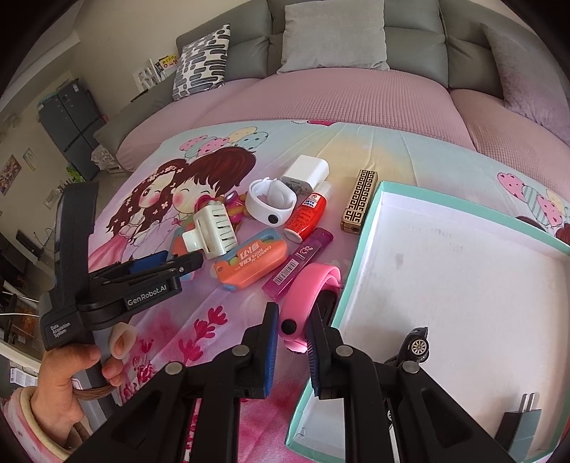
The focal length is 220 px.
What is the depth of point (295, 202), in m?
0.22
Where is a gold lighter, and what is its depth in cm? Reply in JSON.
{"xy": [363, 193], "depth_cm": 21.0}
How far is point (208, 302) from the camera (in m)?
0.20
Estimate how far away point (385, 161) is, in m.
0.24
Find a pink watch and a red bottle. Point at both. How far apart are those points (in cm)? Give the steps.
Pink watch: at (317, 277), depth ≈ 11.9 cm
Red bottle: at (305, 217), depth ≈ 20.8 cm
Difference in the image plane ≈ 4.6 cm
Depth difference = 20.8 - 11.9 = 8.9 cm
Total distance = √(difference in the image plane² + depth difference²) = √(4.6² + 8.9²) = 10.0 cm
